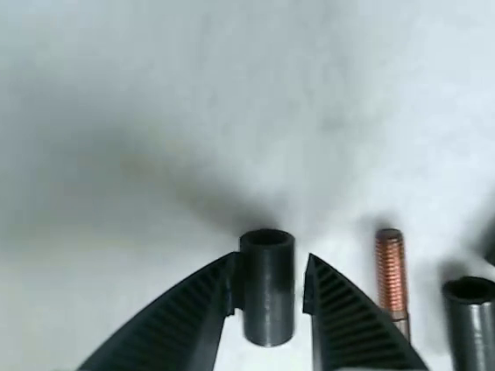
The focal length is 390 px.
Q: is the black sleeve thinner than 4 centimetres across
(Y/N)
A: Y.
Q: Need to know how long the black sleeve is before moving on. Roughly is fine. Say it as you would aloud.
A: Four centimetres.
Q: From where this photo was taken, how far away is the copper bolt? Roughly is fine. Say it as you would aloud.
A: Fourteen centimetres.
